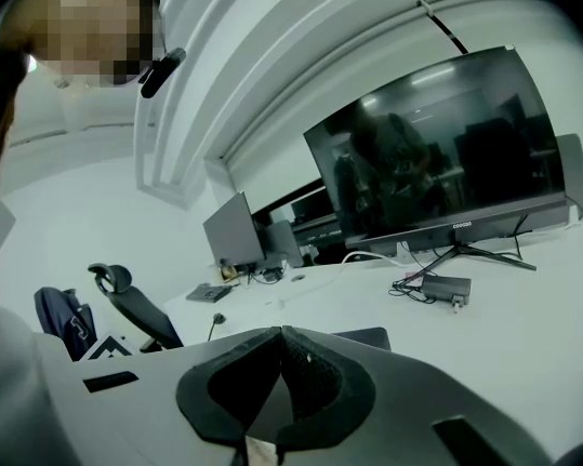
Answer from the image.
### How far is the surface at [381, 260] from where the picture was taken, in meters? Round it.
0.54 meters

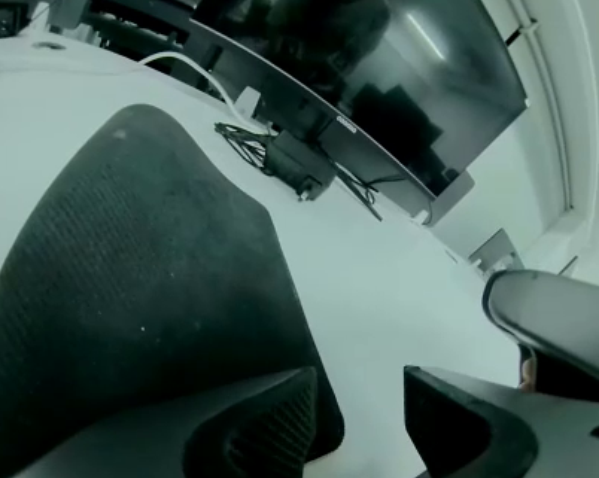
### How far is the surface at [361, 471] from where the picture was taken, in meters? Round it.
0.08 meters

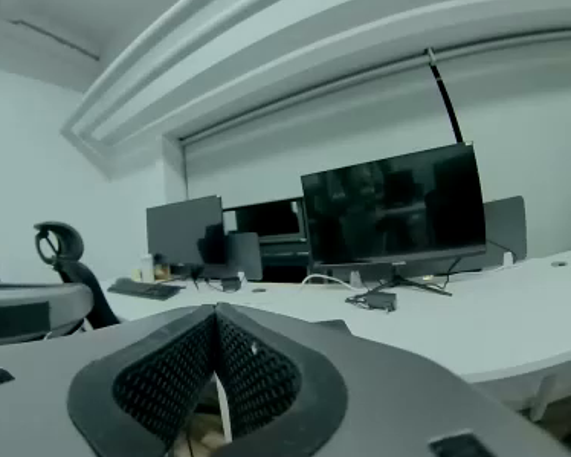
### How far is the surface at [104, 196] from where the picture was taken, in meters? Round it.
1.60 meters

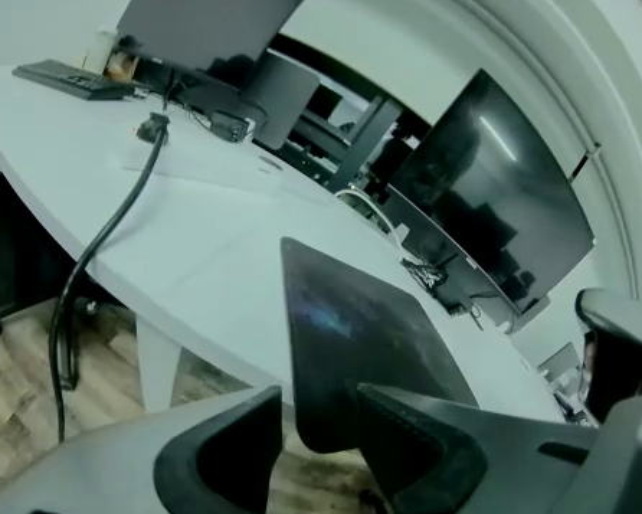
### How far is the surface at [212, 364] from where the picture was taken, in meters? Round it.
0.11 meters

